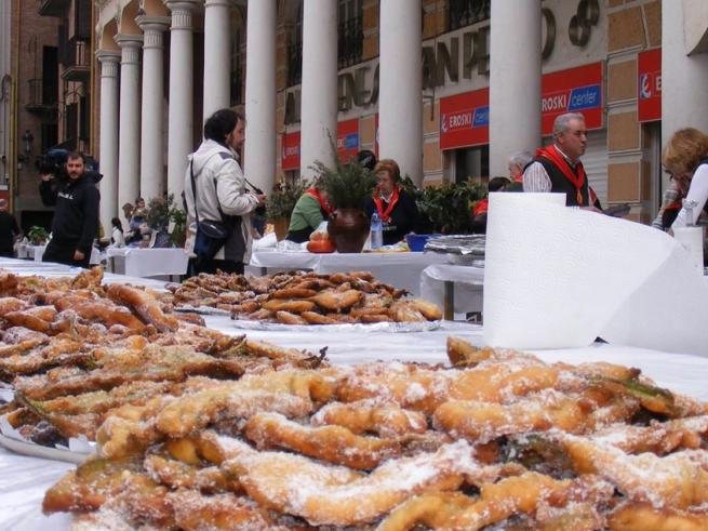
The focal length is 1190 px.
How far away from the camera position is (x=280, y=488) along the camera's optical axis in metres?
1.02

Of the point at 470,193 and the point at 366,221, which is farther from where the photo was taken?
the point at 470,193

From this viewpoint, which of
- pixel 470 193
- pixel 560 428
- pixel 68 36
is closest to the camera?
pixel 560 428

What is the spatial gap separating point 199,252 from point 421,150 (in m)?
6.63

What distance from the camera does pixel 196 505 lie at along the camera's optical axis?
103 centimetres

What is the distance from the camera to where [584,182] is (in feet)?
22.3

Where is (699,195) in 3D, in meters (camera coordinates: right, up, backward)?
(1.71, 0.35, -5.94)

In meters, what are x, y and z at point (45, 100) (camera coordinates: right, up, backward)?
(-12.33, 6.62, -47.25)

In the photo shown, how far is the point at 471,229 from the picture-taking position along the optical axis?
30.6ft

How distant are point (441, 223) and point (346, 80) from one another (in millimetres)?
10242

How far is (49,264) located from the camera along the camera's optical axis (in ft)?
23.4

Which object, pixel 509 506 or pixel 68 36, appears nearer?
pixel 509 506

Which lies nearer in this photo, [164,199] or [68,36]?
[164,199]

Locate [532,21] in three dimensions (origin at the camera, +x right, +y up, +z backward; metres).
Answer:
(1.67, 2.28, -11.16)

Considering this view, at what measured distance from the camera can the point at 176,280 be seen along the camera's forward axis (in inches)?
627

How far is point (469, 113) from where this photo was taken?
52.7 ft

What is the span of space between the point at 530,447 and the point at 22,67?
1890 inches

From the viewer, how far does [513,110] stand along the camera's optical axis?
11.1 metres

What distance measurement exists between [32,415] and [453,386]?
1.97ft

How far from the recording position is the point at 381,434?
3.91 feet

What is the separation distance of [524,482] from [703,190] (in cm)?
521

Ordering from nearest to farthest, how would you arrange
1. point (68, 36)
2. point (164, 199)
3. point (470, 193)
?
point (470, 193) < point (164, 199) < point (68, 36)

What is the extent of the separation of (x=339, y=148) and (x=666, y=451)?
61.3 ft
